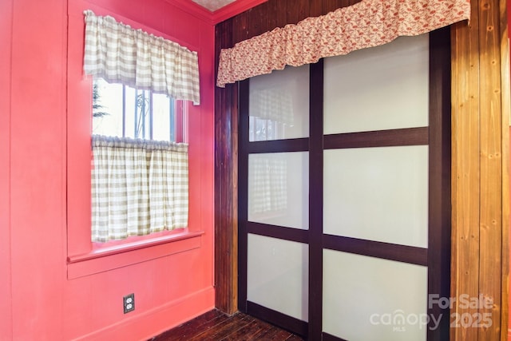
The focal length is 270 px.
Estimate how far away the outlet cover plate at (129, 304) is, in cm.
201.2
